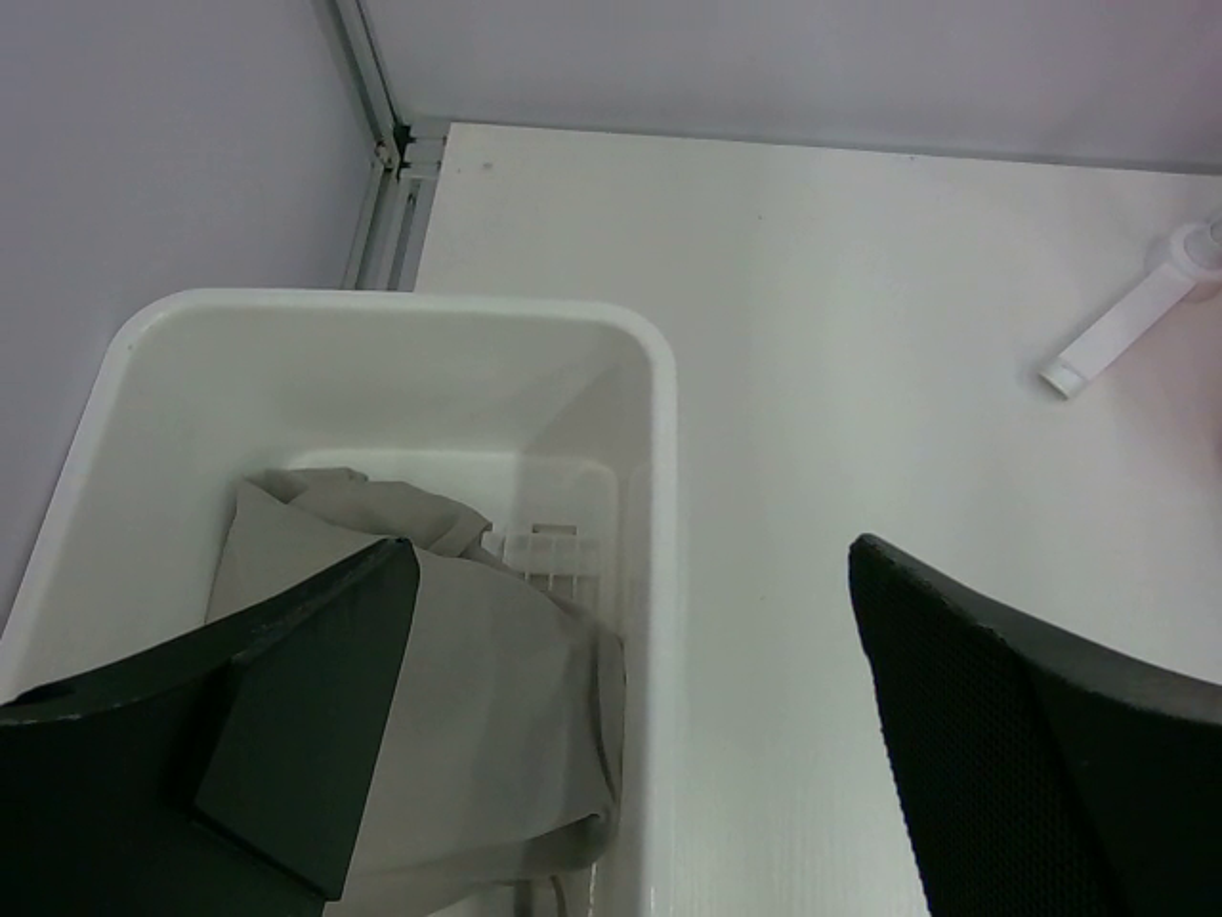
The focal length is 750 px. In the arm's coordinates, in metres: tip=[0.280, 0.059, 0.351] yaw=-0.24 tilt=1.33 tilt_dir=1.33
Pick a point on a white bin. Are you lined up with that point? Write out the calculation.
White bin: pixel (650, 383)
Spot straight below the gripper: (622, 714)
Error right in the picture ≈ 0.012 m
Error up in the picture ≈ 0.145 m
Picture right, in the arm's axes = (cos(yaw), sin(yaw)) = (cos(-0.24), sin(-0.24)) = (0.971, -0.238)
Picture up, in the arm's axes = (-sin(yaw), cos(yaw)) = (0.238, 0.971)
Move = error right × picture right + error up × picture up = 0.012 × (0.971, -0.238) + 0.145 × (0.238, 0.971) = (0.046, 0.138) m
New position = tip + move = (0.280, 0.059) + (0.046, 0.138) = (0.326, 0.197) m
Distance to move = √(0.046² + 0.138²) = 0.145 m
Lined up (within 0.02 m)? 0.145 ≥ 0.02, so no
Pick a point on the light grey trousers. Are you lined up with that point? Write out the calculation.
Light grey trousers: pixel (480, 709)
Spot straight below the gripper: (622, 714)
Error right in the picture ≈ -0.069 m
Error up in the picture ≈ 0.003 m
Picture right, in the arm's axes = (cos(yaw), sin(yaw)) = (cos(-0.24), sin(-0.24)) = (0.971, -0.238)
Picture up, in the arm's axes = (-sin(yaw), cos(yaw)) = (0.238, 0.971)
Move = error right × picture right + error up × picture up = -0.069 × (0.971, -0.238) + 0.003 × (0.238, 0.971) = (-0.066, 0.019) m
New position = tip + move = (0.280, 0.059) + (-0.066, 0.019) = (0.214, 0.078) m
Distance to move = √((-0.066)² + 0.019²) = 0.069 m
Lined up (within 0.02 m)? 0.069 ≥ 0.02, so no
